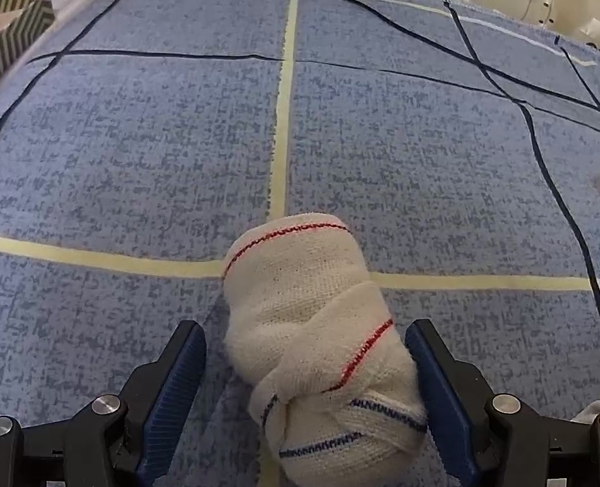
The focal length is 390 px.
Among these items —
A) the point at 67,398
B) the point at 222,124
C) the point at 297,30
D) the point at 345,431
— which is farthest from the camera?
the point at 297,30

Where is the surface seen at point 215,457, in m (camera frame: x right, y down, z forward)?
(-0.026, 0.067, 0.107)

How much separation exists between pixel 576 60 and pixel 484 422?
0.48 m

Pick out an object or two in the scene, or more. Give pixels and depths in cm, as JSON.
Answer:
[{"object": "blue bedspread", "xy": [102, 151], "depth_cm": 16.9}]

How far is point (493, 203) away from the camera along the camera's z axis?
18.5 centimetres

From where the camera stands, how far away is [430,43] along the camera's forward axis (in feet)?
0.96

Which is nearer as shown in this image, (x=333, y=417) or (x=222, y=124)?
(x=333, y=417)

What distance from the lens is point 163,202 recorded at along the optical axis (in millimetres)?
159

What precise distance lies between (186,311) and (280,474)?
65 mm

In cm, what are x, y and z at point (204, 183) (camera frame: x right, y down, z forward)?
(-4.2, -2.6, 16.7)

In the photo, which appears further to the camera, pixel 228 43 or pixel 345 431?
pixel 228 43

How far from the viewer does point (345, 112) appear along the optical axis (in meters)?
0.21

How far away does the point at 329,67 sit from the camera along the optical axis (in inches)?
9.28

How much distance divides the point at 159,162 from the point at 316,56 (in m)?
0.14

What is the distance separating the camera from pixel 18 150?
160 millimetres

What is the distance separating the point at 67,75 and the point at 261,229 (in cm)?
19.4

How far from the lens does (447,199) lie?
0.598ft

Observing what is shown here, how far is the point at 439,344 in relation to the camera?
0.323ft
